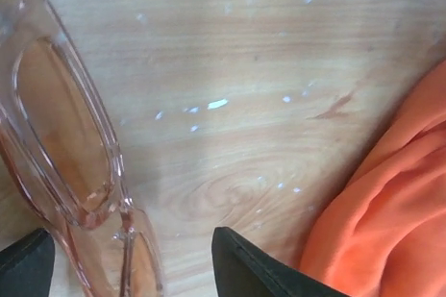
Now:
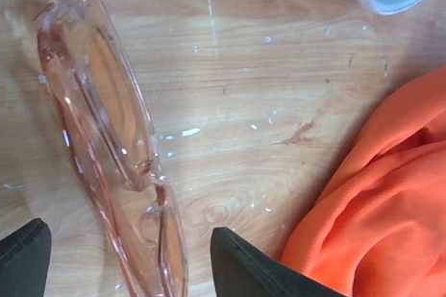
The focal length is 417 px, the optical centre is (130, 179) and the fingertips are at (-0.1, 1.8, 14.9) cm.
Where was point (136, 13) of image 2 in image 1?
out of view
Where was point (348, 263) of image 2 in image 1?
[380, 250]
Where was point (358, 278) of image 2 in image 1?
[389, 265]
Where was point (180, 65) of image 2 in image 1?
[208, 28]
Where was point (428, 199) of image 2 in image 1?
out of view
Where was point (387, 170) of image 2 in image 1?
[431, 149]
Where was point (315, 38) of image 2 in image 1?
out of view
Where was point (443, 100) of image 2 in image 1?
out of view
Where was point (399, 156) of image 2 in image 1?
[445, 134]
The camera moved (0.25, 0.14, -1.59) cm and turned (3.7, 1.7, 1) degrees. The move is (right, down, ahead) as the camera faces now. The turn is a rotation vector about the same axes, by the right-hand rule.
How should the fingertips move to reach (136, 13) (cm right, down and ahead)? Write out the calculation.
Match in image 1: out of view, so can't triangulate
Depth by eye: about 14.9 cm
Right of the camera = (x - centre x) * depth / focal length = (136 - 130) * 14.9 / 417 = 0.2 cm
Down from the camera = (y - centre y) * depth / focal length = (13 - 179) * 14.9 / 417 = -5.9 cm
From the fingertips = (right, down, depth) - fingertips = (0.2, -5.9, 14.9) - (-0.1, 1.8, 14.9) = (0.3, -7.7, 0.0) cm
Is that point where the fingertips would close? no
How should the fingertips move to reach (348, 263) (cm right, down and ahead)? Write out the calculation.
Match in image 1: (380, 250)
Lens distortion: small
With the camera's turn undone = (380, 250) rotated by (-3.7, -1.7, -1) degrees = (368, 272)
Shift in x = 368 - 348 = 20 px
Pixels from centre = 368 - 130 = 238 px
Depth = (focal length * move right - pixels from centre * move ahead) / shift = (417 * 0.25 - 238 * (-1.59)) / 20 = (104.25 - (-378.42)) / 20 = 482.67 / 20 = 24.1 cm
Right of the camera = (x - centre x) * depth / focal length = (348 - 130) * 24.1 / 417 = 12.6 cm
Down from the camera = (y - centre y) * depth / focal length = (263 - 179) * 24.1 / 417 = 4.9 cm
From the fingertips = (right, down, depth) - fingertips = (12.6, 4.9, 24.1) - (-0.1, 1.8, 14.9) = (12.7, 3.1, 9.2) cm
Is that point where the fingertips would close? no
